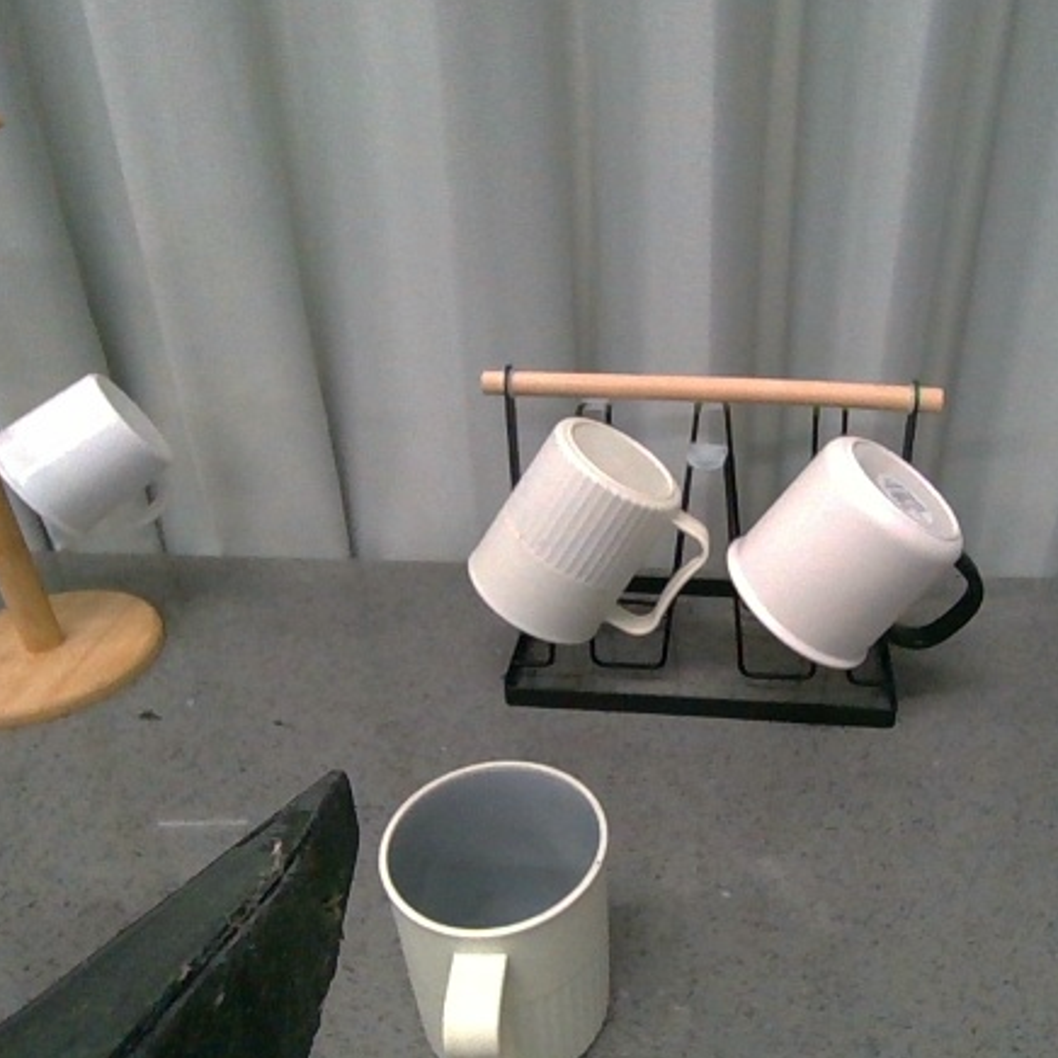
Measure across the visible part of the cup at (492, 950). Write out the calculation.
Real size ~ 7.4 cm
Edge pixels: (403, 953), (607, 948)
Apparent size = sqrt((607 - 403)**2 + (953 - 948)**2) = 204 px
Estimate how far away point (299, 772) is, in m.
0.51
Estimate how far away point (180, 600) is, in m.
0.66
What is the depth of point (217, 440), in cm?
65.5
